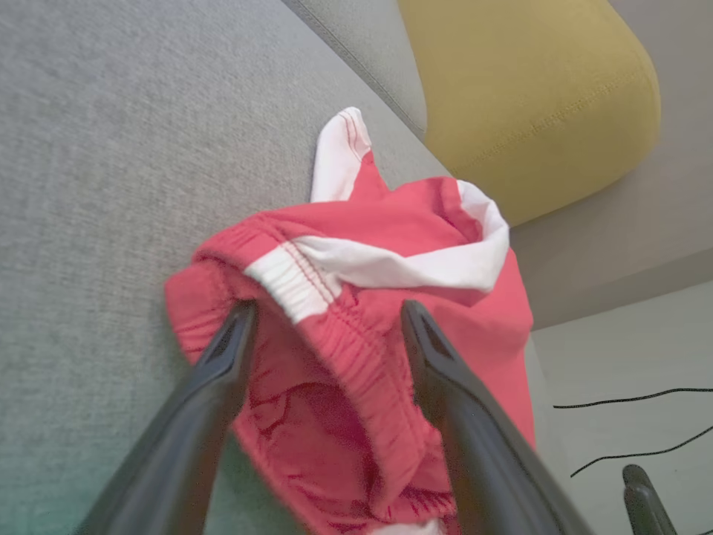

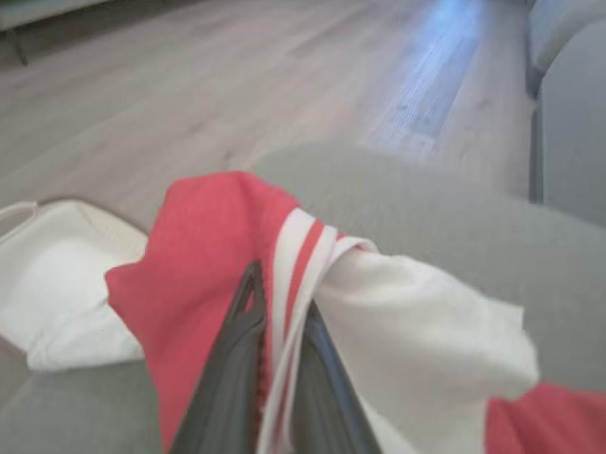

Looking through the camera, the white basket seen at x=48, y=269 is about 0.50 m away.
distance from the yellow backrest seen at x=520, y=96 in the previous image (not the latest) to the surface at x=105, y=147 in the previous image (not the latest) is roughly 0.69 m
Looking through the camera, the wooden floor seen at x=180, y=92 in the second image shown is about 1.14 m away.
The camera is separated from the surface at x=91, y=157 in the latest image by 0.85 m.
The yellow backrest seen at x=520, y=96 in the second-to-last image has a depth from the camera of 0.64 m.
